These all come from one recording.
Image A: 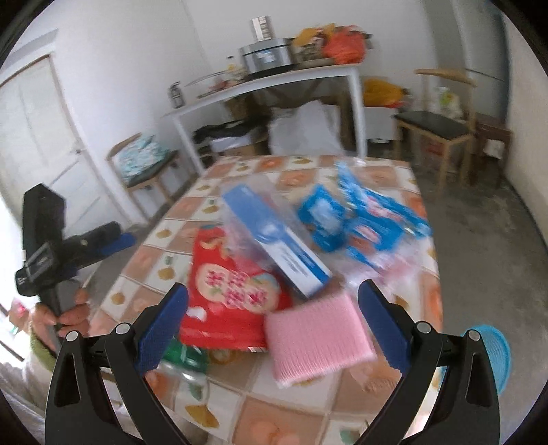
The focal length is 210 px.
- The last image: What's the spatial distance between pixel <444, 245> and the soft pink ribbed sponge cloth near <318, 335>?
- 91.5 cm
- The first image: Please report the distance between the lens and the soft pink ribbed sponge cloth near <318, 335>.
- 19.3 cm
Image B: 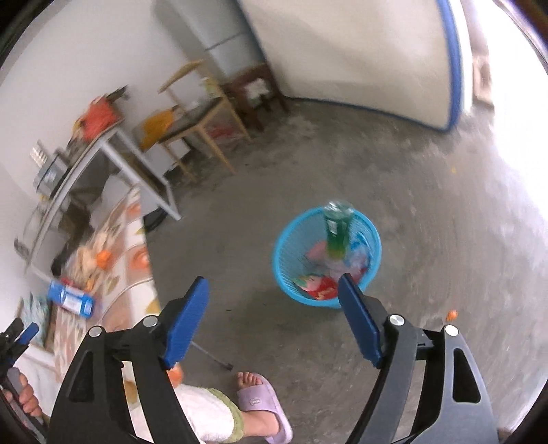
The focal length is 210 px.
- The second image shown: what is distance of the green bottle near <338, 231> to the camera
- 45.5 cm
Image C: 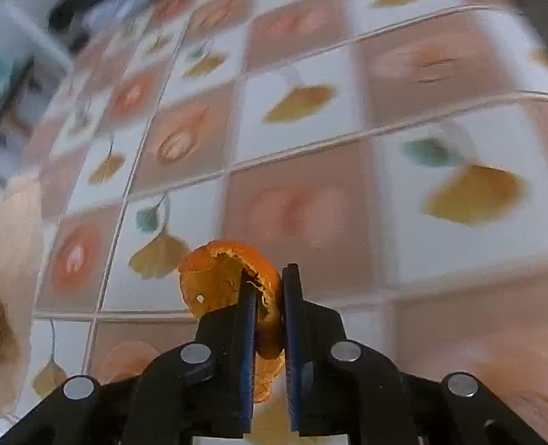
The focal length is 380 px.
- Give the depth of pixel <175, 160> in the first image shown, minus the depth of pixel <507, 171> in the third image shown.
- 125.3 cm
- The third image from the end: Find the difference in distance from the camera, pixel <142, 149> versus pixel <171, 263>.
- 91.9 cm
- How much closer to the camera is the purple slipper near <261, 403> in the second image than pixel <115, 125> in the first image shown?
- 81.4 cm
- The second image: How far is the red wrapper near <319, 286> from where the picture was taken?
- 49.5 cm
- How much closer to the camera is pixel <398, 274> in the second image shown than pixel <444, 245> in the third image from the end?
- 20.2 cm
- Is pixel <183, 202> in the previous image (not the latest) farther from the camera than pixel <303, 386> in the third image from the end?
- yes
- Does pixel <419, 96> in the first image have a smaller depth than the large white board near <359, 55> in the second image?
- no
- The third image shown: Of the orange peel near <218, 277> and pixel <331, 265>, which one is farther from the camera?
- pixel <331, 265>
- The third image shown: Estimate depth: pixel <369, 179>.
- 20.0 cm
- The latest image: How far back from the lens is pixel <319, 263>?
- 19.0 cm
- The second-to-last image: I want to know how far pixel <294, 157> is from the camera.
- 105.7 cm
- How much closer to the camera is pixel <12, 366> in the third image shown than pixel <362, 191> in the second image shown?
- 59.9 cm
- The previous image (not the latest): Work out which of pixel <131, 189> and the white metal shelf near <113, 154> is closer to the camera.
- pixel <131, 189>
